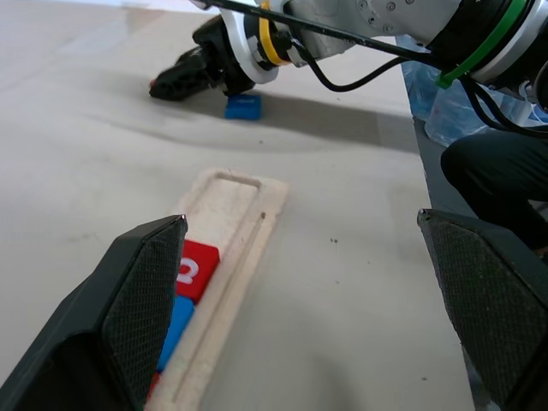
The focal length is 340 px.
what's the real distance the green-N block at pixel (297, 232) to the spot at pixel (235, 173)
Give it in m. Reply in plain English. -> I'd need a view that shows the green-N block, and this one doesn't.
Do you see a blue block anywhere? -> Yes
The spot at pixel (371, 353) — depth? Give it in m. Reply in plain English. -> Roughly 0.145 metres.
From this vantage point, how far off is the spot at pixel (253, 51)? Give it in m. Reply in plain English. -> Its depth is about 0.273 metres.
